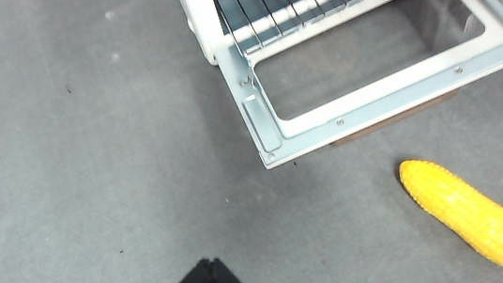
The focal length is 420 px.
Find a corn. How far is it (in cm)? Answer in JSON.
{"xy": [475, 216], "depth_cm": 37.1}
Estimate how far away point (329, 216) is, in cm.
43.9
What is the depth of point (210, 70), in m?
0.533
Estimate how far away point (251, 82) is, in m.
0.460
